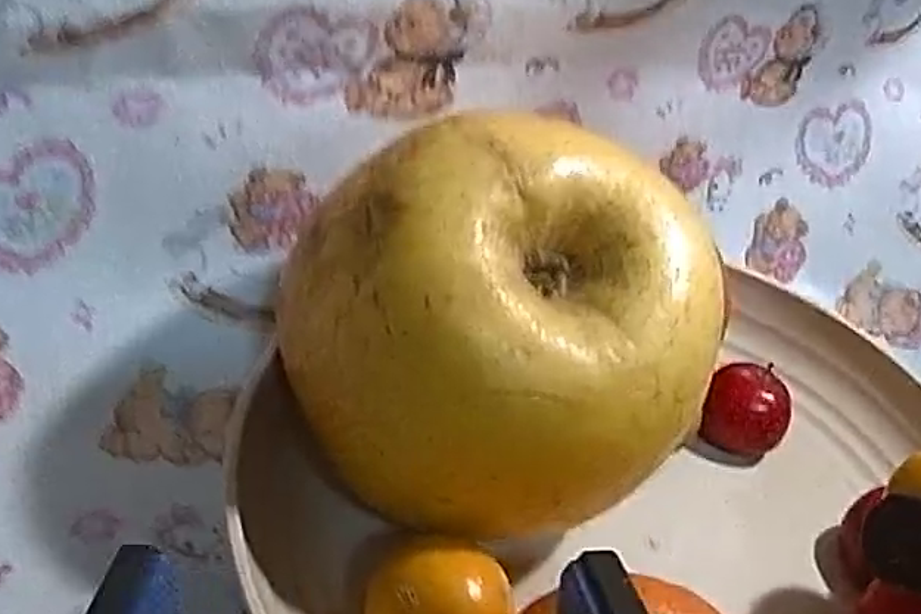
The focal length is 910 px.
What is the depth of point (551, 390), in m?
0.149
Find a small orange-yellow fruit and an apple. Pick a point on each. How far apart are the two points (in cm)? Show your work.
Small orange-yellow fruit: at (439, 594), depth: about 15.6 cm
Apple: at (504, 312), depth: about 15.0 cm
Difference across the image: about 5.1 cm
Depth difference = 15.6 - 15.0 = 0.6 cm
Straight-line distance = sqrt(difference across the image^2 + depth difference^2) = sqrt(5.1^2 + 0.6^2) = 5.1 cm
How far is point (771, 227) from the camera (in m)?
0.292
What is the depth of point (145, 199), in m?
0.201
